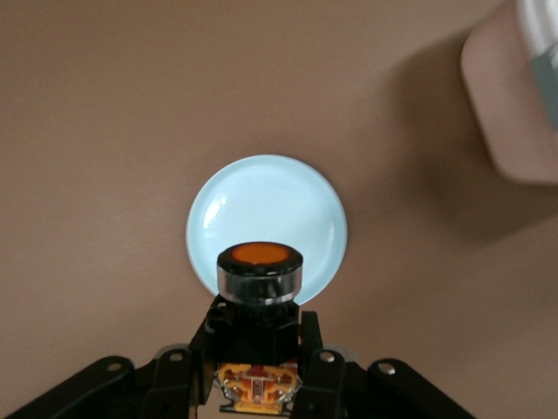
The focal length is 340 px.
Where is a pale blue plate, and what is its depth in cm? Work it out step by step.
Location: (264, 198)
Edge pixels: (188, 217), (346, 236)
Apparent span = √((346 − 188)² + (236 − 217)²) = 159 px
Actual span ≈ 18.6 cm
Depth = focal length × actual span ÷ apparent span = 340 × 18.6 ÷ 159 = 39.8 cm
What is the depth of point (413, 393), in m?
0.096
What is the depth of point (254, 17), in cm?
39.1
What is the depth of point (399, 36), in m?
0.399
